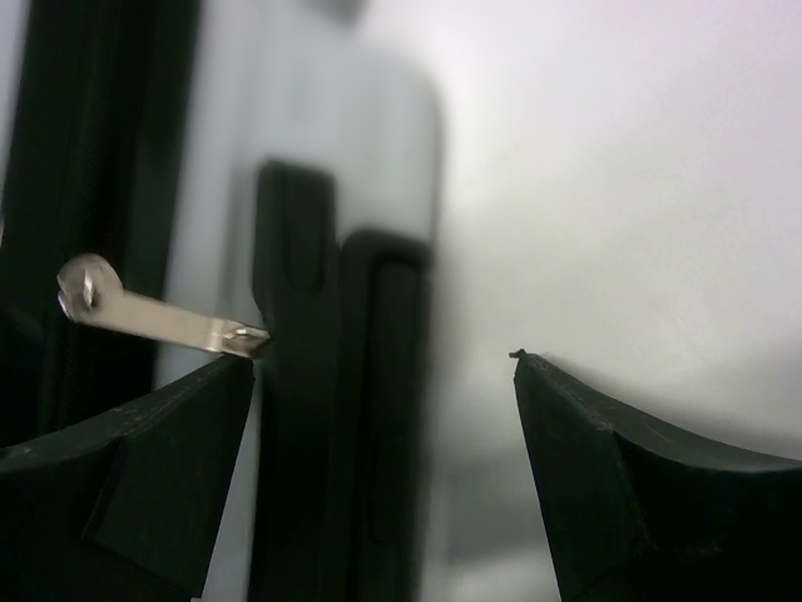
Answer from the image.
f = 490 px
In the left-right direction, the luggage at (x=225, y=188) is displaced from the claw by 0.05 metres to the left.
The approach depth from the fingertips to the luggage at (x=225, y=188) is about 0.04 metres.
